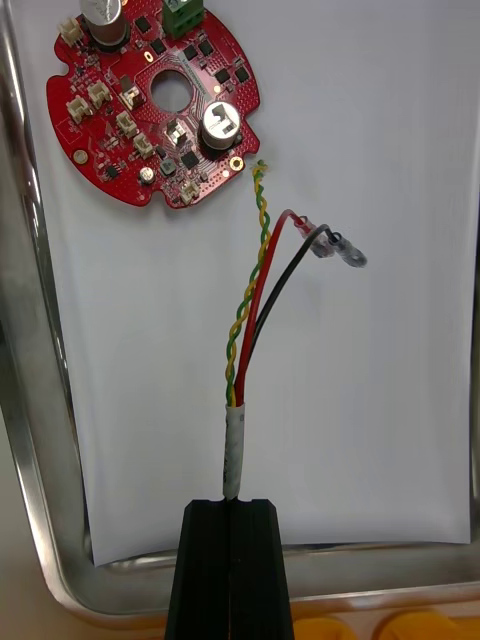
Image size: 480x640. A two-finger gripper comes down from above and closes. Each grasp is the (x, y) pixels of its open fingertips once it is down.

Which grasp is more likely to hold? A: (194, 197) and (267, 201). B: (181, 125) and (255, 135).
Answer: B

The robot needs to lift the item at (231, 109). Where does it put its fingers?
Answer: [[177, 117], [260, 146]]

